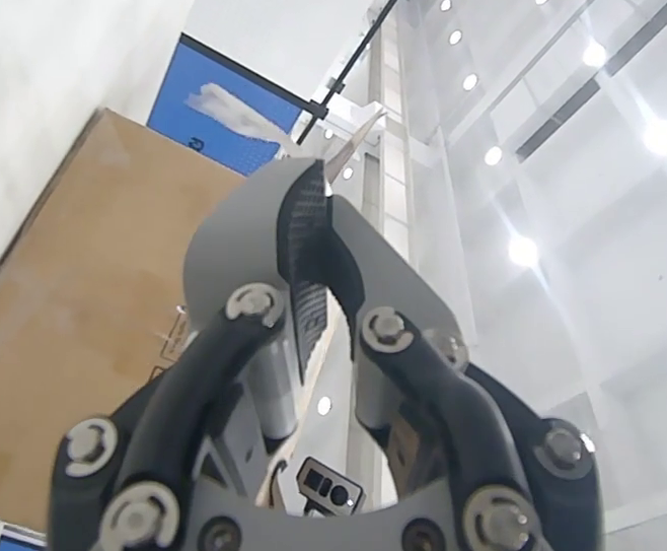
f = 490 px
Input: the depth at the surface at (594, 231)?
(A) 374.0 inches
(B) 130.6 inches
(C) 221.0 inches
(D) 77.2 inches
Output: (C)
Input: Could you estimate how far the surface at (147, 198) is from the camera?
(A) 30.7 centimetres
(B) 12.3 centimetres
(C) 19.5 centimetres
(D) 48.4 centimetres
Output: (A)
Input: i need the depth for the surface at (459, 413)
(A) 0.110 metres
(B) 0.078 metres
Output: (B)
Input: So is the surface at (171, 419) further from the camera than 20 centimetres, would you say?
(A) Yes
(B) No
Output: (B)
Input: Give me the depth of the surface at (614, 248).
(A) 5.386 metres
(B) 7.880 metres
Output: (A)
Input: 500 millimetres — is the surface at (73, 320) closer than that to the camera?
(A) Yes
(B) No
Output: (A)
